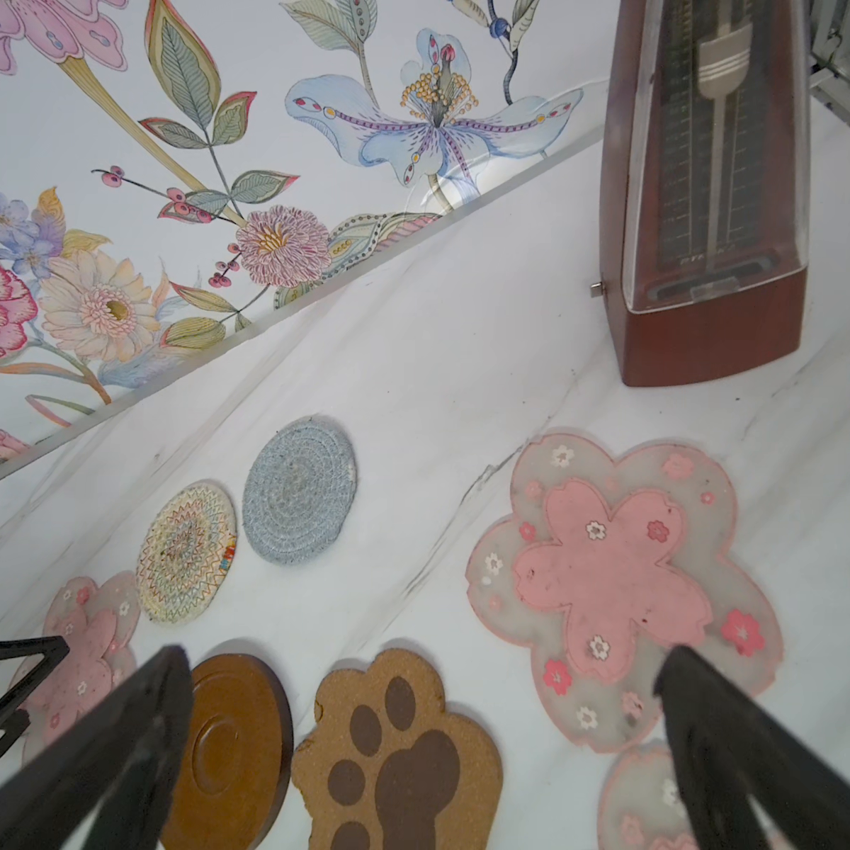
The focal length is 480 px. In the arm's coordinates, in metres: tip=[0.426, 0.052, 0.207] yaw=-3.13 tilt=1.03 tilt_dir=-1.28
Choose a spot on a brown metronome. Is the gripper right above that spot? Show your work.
Brown metronome: at (707, 220)
Where the gripper would land: (569, 678)
Offset right in the picture ≈ 0.102 m
Offset up in the picture ≈ 0.166 m
Picture right, in the arm's axes = (cos(yaw), sin(yaw)) = (cos(-3.13), sin(-3.13)) = (-1.000, -0.012)
Picture up, in the arm's axes = (-sin(yaw), cos(yaw)) = (0.012, -1.000)
Move = offset right × picture right + offset up × picture up = 0.102 × (-1.000, -0.012) + 0.166 × (0.012, -1.000) = (-0.100, -0.167) m
Target = tip + move = (0.426, 0.052) + (-0.100, -0.167) = (0.326, -0.115) m
Length of the move = √((-0.100)² + (-0.167)²) = 0.195 m
Lined up (within 0.02 m)? 0.195 ≥ 0.02, so no
